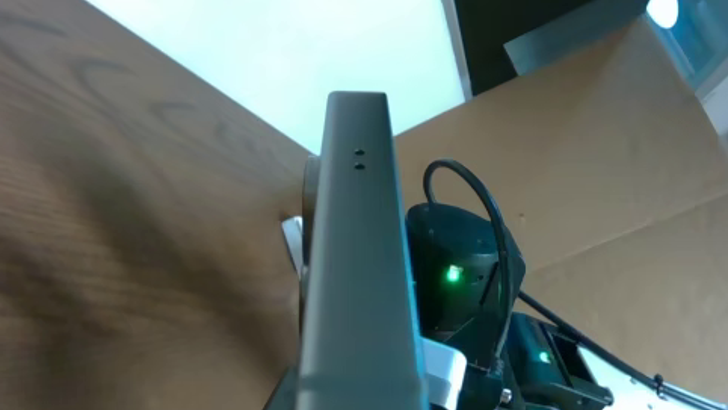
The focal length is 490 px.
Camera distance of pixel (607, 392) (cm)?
Around 30.0 cm.

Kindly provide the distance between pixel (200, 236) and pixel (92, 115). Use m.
My estimate is 0.162 m.

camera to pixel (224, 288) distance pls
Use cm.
It's 54.1 cm away.

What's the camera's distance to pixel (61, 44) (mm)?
About 450 mm from the camera.

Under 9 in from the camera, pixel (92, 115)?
no

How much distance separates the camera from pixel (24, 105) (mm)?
I'd say 378 mm.

